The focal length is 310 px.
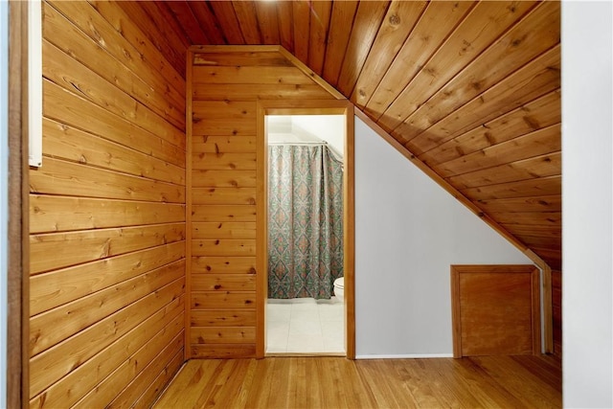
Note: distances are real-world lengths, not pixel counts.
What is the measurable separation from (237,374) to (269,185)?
219cm

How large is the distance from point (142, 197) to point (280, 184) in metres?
2.19

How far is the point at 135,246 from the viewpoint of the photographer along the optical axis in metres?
1.61

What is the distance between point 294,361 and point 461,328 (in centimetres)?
126

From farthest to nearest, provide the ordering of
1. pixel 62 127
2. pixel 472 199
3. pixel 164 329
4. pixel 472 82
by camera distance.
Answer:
pixel 472 199 → pixel 164 329 → pixel 472 82 → pixel 62 127

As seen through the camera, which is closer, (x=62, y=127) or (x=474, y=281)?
(x=62, y=127)

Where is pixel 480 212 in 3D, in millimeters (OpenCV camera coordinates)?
(1307, 58, 2357)

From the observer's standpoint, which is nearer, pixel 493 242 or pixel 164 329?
pixel 164 329

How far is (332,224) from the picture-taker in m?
3.82

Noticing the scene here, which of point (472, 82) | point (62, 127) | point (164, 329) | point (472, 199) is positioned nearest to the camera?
point (62, 127)

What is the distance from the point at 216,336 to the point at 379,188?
1.63 meters

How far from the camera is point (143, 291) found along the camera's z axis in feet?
5.51

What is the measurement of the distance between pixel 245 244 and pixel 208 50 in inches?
57.6

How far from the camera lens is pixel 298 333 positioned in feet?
9.19

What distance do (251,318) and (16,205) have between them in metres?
1.81

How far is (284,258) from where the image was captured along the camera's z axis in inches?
148

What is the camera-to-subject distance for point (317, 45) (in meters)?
1.94

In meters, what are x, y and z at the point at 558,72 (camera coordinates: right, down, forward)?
(0.86, -0.45, 1.07)

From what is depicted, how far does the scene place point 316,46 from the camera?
1956 mm

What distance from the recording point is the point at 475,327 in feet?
7.67

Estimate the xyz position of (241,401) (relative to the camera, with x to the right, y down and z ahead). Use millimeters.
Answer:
(-370, 1130, 1796)

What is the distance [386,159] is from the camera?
2.35 meters

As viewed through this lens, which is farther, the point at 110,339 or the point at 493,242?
the point at 493,242
